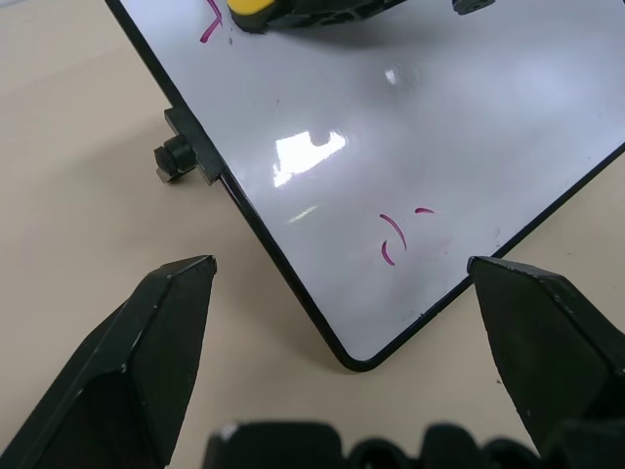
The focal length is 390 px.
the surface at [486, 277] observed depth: 9.9 centimetres
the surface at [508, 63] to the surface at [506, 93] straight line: 1.8 centimetres
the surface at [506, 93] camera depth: 20.2 centimetres
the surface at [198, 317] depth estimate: 9.2 centimetres
